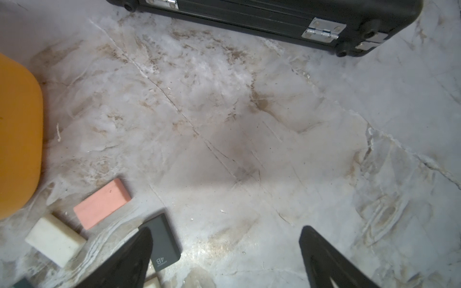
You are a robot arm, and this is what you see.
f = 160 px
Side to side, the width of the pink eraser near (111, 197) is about 0.024 m.
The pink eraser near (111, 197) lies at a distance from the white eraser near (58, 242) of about 0.059 m.
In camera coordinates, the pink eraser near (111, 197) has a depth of 0.157 m.
